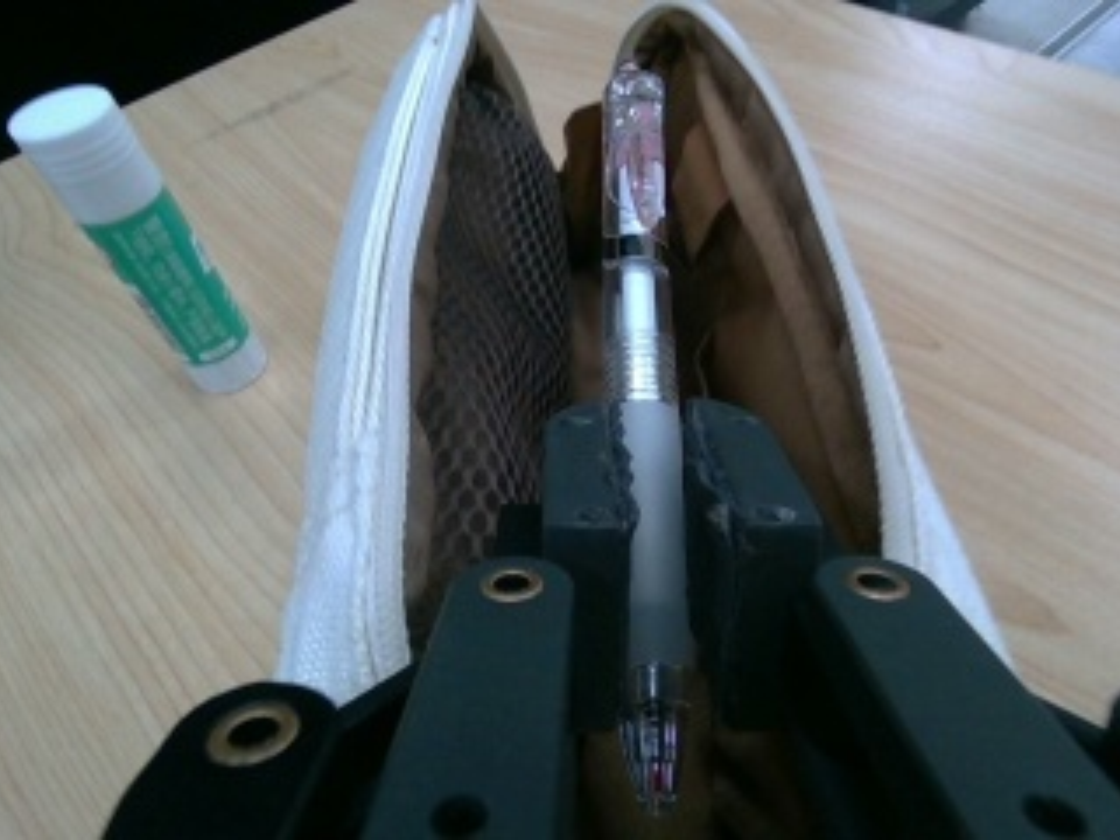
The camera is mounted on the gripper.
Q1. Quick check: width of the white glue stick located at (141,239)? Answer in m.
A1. roughly 0.024 metres

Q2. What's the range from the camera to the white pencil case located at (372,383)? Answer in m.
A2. roughly 0.111 metres

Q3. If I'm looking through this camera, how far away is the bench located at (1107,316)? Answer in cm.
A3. roughly 23.5 centimetres

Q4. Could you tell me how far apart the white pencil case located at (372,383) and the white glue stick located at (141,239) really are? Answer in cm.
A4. roughly 14.0 centimetres

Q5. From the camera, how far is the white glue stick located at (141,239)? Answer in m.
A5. roughly 0.208 metres

